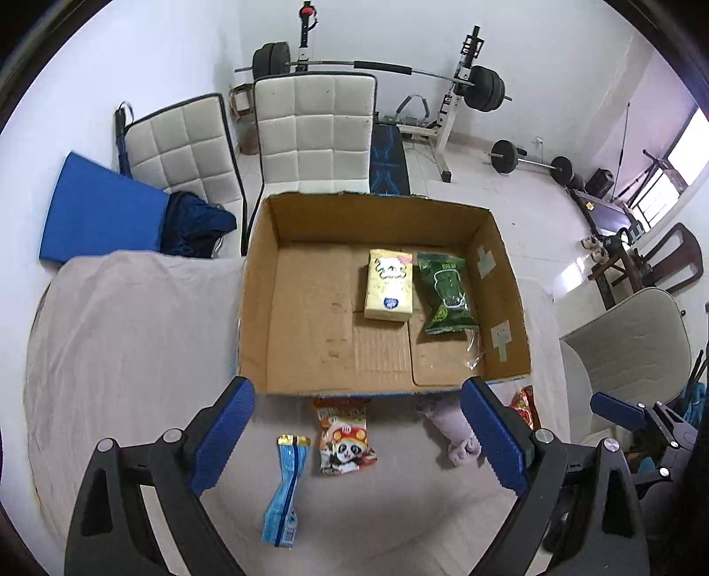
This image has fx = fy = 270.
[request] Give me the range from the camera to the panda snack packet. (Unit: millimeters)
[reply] 285
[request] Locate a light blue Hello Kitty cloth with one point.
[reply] Not found
